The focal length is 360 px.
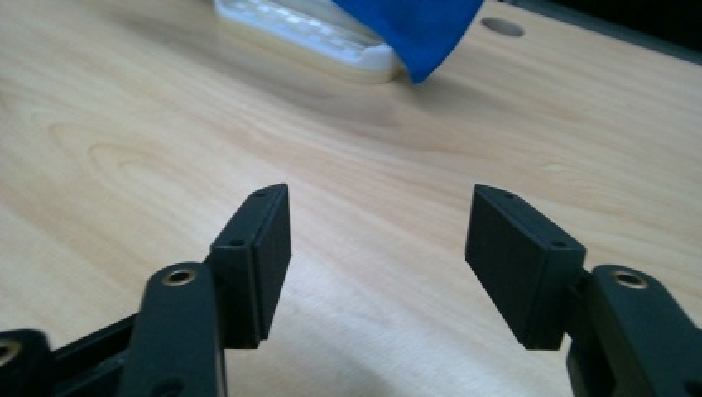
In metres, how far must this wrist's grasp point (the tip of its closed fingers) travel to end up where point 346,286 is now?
0.05

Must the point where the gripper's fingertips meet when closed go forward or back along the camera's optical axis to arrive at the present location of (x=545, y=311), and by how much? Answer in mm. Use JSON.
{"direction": "back", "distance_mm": 37}

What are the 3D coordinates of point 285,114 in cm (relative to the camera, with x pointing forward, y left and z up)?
(23.0, 4.1, 5.3)

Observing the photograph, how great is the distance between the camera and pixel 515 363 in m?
0.14

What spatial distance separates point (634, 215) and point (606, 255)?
4.7cm

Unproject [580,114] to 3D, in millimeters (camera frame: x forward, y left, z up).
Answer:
(288, -186, 67)

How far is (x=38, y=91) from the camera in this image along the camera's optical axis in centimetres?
21.1

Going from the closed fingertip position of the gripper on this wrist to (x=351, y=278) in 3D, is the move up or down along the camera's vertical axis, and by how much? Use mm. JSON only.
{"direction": "down", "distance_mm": 29}

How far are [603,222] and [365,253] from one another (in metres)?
0.14

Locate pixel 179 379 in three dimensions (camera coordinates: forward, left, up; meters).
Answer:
(0.046, 0.022, -0.024)

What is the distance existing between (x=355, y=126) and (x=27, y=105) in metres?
0.19

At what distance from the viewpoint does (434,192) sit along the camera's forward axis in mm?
202

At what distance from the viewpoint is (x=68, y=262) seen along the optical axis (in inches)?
5.63

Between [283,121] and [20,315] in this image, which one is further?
[283,121]

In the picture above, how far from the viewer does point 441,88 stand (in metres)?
0.28

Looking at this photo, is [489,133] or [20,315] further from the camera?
[489,133]

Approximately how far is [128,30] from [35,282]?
0.713 ft

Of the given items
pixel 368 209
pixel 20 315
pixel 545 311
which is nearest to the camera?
pixel 545 311

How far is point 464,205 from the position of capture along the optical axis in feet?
0.65

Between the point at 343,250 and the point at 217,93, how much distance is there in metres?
0.14

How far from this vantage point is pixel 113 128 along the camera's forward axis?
0.653 ft

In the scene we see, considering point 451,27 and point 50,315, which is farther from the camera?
point 451,27

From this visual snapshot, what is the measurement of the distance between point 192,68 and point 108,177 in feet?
0.36

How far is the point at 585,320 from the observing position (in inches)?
2.66

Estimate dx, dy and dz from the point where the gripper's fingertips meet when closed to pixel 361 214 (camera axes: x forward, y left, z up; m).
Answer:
(0.071, 0.003, -0.002)

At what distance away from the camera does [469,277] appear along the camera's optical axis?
16.7 centimetres

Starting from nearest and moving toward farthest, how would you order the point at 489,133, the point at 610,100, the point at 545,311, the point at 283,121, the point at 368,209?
1. the point at 545,311
2. the point at 368,209
3. the point at 283,121
4. the point at 489,133
5. the point at 610,100
